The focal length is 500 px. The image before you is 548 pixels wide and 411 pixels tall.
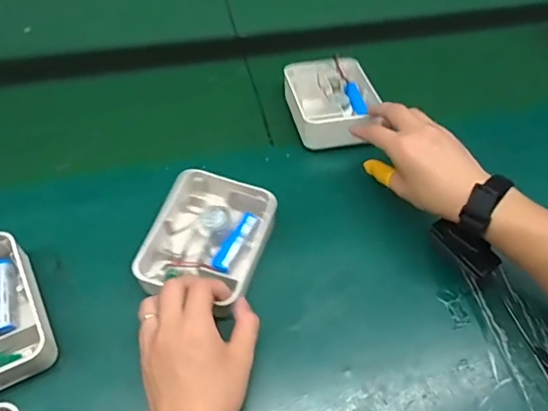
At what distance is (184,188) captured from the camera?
1.694ft

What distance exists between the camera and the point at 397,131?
49.2 centimetres

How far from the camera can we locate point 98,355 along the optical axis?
47.4 cm

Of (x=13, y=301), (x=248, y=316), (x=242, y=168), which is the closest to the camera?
(x=248, y=316)

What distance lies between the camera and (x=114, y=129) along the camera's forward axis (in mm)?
644

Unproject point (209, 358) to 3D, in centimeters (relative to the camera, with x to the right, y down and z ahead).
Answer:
(-4.9, 11.7, 38.6)

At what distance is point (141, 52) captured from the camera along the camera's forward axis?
730 mm

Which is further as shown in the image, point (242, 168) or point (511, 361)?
point (242, 168)

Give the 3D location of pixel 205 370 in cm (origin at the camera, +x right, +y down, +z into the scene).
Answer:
(-5.1, 12.4, 38.3)

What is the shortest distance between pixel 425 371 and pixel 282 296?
15.3 centimetres

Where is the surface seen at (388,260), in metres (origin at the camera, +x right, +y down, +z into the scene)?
(0.119, 0.057, 0.512)

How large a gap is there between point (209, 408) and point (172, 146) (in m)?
0.35

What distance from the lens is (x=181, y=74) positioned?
696 millimetres

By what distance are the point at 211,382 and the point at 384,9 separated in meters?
0.78

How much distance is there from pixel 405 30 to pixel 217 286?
0.53 m

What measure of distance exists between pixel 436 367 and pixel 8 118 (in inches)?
22.37

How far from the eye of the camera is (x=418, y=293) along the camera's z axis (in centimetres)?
49.5

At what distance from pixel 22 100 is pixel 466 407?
2.031 feet

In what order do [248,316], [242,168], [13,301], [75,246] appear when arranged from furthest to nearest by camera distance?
1. [242,168]
2. [75,246]
3. [13,301]
4. [248,316]

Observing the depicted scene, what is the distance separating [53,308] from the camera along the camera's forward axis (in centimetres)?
48.2

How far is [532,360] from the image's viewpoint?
18.13 inches

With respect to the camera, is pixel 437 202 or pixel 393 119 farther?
pixel 393 119
